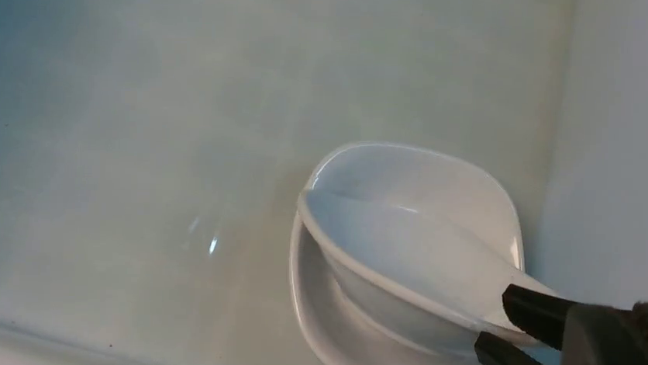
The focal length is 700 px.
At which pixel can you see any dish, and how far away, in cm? (410, 233), 36 cm
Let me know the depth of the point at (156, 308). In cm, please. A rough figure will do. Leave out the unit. 34
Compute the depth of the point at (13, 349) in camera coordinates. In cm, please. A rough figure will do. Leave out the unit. 21
